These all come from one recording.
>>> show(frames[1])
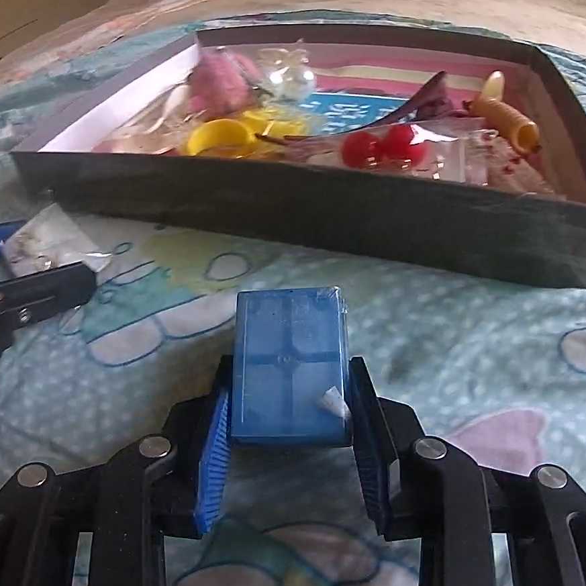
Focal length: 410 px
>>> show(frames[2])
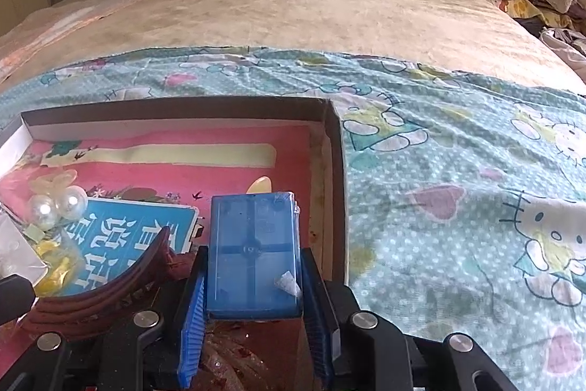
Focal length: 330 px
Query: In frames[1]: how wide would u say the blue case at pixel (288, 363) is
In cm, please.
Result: 2.9 centimetres.
